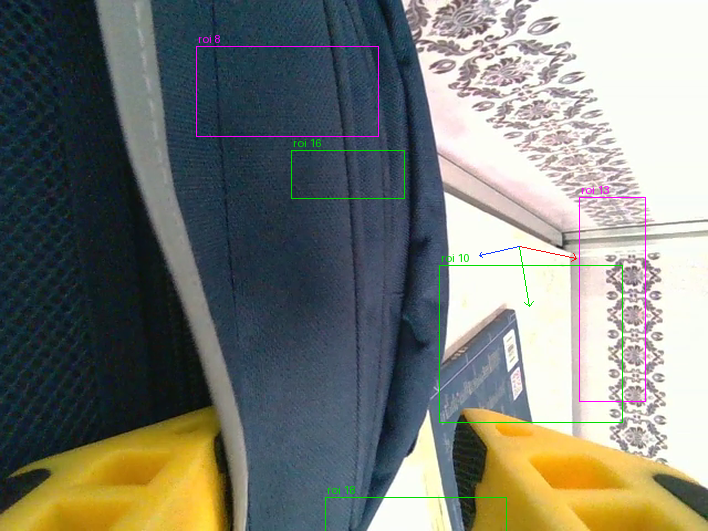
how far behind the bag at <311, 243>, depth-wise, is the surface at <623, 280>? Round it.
Approx. 57 centimeters

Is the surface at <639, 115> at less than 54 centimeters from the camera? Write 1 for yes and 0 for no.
1

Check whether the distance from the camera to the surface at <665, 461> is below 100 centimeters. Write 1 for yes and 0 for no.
1

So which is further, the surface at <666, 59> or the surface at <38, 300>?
The surface at <666, 59>

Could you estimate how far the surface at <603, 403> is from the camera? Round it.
Approx. 67 centimeters

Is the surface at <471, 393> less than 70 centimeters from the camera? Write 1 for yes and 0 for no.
1

